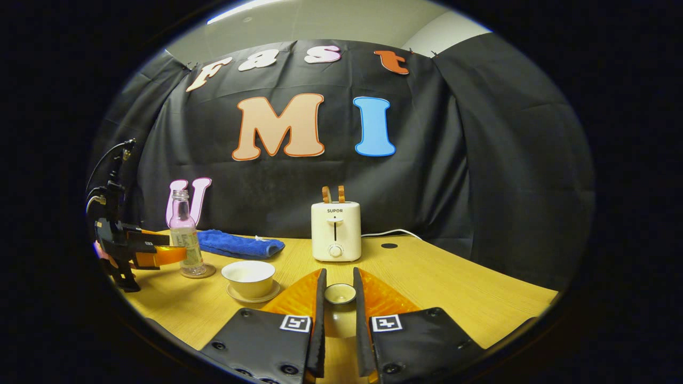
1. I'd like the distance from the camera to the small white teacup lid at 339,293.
116 mm
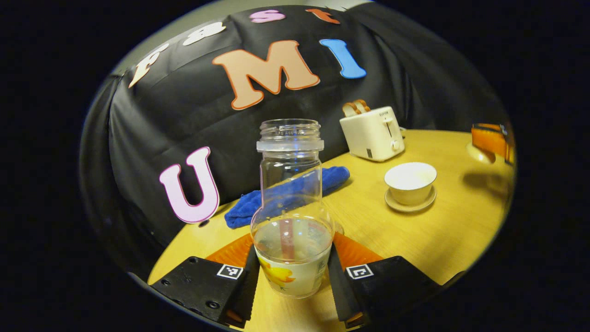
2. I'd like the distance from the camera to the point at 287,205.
93 mm
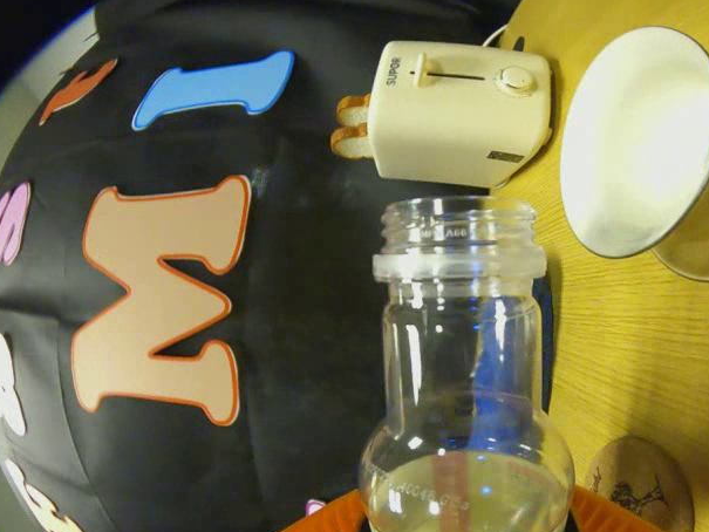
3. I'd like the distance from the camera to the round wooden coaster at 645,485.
118 mm
